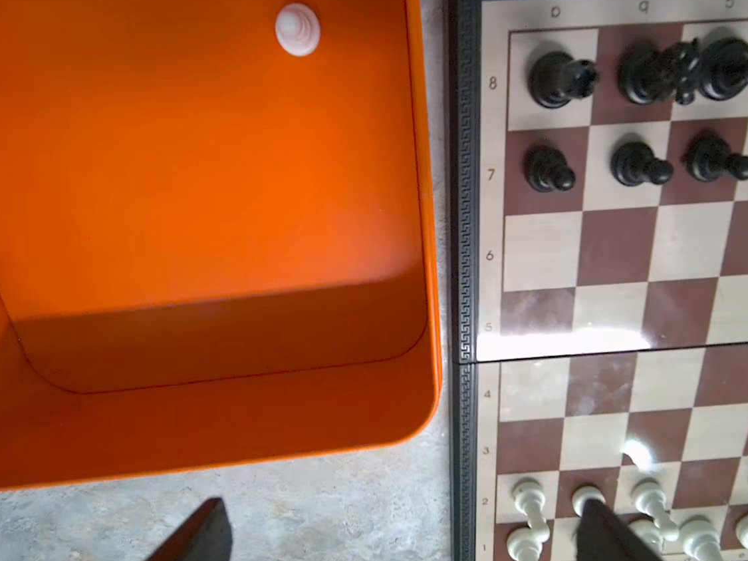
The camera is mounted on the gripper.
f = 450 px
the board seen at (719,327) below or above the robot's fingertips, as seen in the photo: above
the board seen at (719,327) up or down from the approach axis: down
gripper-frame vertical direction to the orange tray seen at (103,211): up
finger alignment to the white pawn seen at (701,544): 0.156 m right, 0.137 m down
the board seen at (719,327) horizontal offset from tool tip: 0.143 m right
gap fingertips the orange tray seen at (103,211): 0.165 m
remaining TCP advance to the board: 0.103 m
